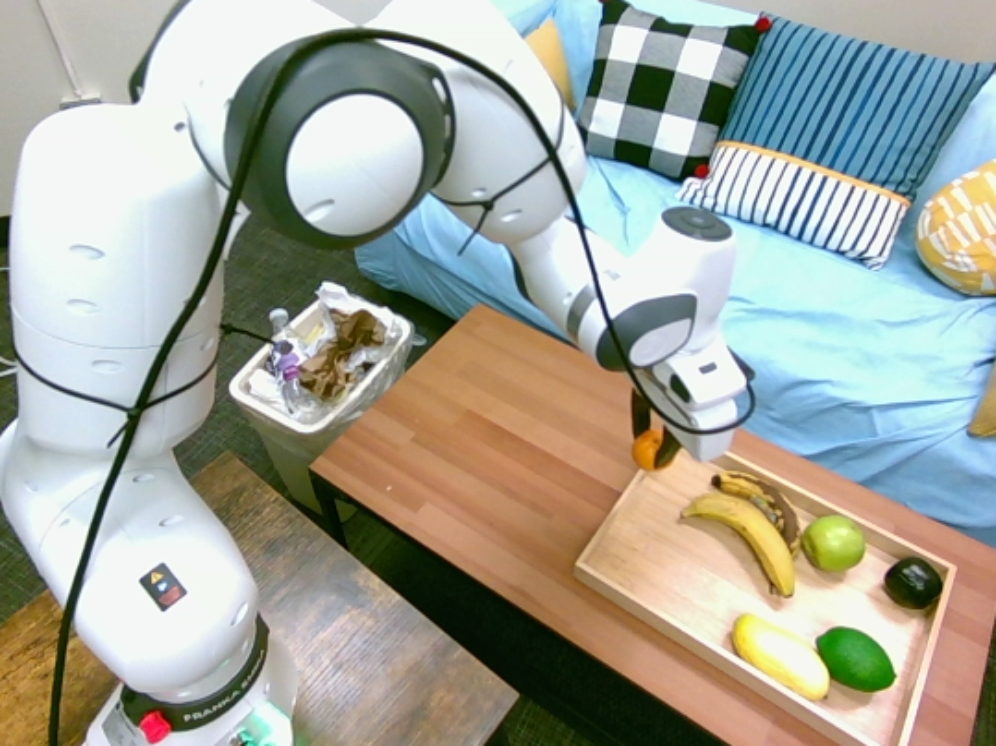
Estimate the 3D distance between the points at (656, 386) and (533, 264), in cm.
22.9
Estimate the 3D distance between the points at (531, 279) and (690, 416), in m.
0.237
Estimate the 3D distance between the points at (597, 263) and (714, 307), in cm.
12.8
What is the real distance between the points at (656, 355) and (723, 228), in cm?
13.7
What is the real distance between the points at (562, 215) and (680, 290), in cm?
22.8
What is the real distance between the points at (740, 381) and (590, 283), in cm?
20.1
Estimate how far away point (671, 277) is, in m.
0.694
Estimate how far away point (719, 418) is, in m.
0.785
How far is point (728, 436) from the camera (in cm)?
80.9
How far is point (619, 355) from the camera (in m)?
0.697
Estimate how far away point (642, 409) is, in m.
0.925
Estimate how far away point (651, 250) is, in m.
0.704
